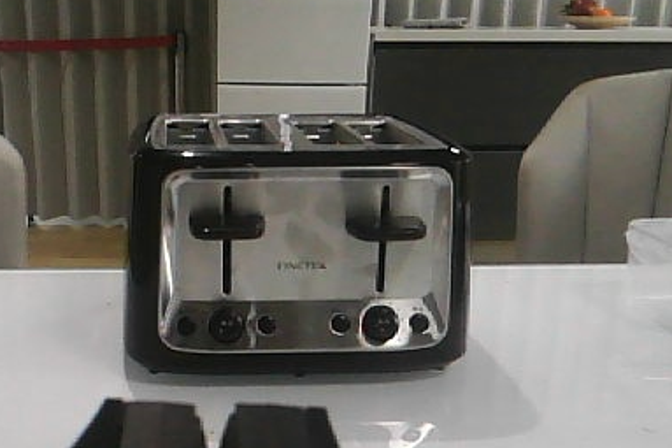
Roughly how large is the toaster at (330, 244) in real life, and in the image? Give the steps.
True size ~ 24.6 cm
Edge pixels: (130, 244), (467, 244)
Apparent size = 467 - 130 = 337 px
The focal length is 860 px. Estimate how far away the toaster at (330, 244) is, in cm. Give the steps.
Depth = focal length * true size / apparent size = 860 * 24.6 / 337 = 62.8 cm
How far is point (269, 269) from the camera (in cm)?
63.4
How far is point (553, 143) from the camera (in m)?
1.579
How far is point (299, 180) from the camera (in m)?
0.615
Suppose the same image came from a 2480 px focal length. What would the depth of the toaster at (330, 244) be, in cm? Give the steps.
Depth = focal length * true size / apparent size = 2480 * 24.6 / 337 = 181.0 cm
